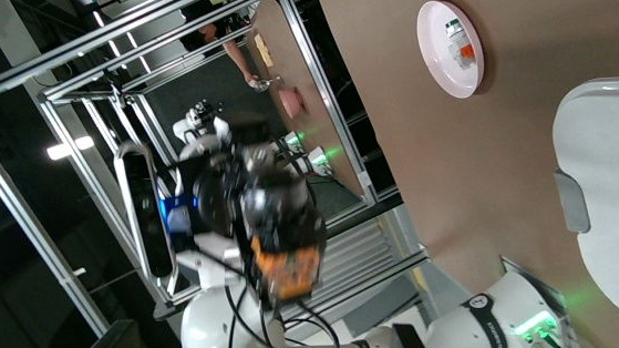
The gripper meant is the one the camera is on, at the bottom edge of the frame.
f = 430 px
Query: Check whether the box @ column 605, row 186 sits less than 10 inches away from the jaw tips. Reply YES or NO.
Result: NO
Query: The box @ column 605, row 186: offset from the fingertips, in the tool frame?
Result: 10.9 inches right, 1.1 inches up, 7.9 inches forward
